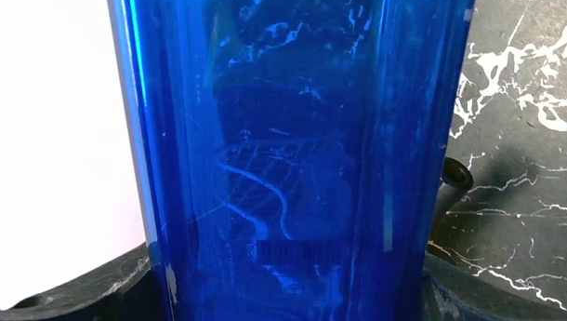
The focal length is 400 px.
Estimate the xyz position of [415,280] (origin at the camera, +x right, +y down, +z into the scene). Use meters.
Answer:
(0.032, 0.029, 0.095)

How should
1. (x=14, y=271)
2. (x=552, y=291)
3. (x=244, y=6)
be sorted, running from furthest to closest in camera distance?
(x=14, y=271) → (x=552, y=291) → (x=244, y=6)

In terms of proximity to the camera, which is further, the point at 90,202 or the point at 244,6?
the point at 90,202

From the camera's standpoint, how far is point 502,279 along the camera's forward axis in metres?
0.281

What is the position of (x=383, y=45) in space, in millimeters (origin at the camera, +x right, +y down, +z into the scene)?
(18, -20, 72)

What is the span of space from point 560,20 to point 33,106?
0.603 meters

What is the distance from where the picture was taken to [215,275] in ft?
0.295

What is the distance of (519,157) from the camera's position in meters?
0.258

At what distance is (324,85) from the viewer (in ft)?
0.244

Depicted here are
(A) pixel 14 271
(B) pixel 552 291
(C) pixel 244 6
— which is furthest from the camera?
(A) pixel 14 271

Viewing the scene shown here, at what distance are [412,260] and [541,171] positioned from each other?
0.202 m

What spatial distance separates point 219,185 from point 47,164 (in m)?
0.588

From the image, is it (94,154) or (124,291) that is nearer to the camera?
(124,291)

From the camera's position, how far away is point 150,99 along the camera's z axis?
0.073 meters

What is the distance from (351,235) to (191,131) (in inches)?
1.60

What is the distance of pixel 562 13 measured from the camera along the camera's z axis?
0.224 m

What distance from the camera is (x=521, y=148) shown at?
0.255m

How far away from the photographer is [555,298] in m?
0.248

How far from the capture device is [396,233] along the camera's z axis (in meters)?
0.088

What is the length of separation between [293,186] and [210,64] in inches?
1.12

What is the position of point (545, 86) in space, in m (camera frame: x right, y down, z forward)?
(0.157, -0.044, 0.238)

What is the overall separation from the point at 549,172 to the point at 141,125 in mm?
252
